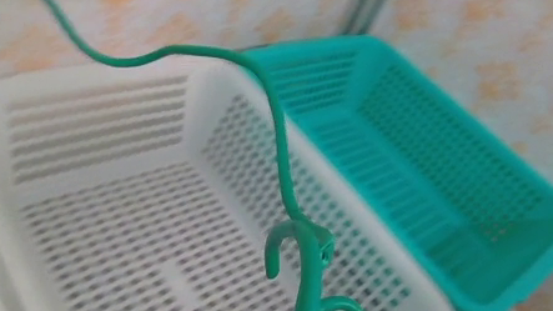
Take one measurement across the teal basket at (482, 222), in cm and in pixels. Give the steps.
Actual size: about 35.9 cm
Edge pixels: (324, 39), (539, 283)
Apparent size = sqrt((539 - 324)^2 + (283 - 39)^2) = 325 px
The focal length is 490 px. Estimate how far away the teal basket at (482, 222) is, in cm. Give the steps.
Depth = focal length * actual size / apparent size = 490 * 35.9 / 325 = 54.1 cm
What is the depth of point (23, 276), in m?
0.276
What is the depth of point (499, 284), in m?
0.442
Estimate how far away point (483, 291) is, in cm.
44.8
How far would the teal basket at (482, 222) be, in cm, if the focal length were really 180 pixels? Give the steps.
Depth = focal length * actual size / apparent size = 180 * 35.9 / 325 = 19.9 cm
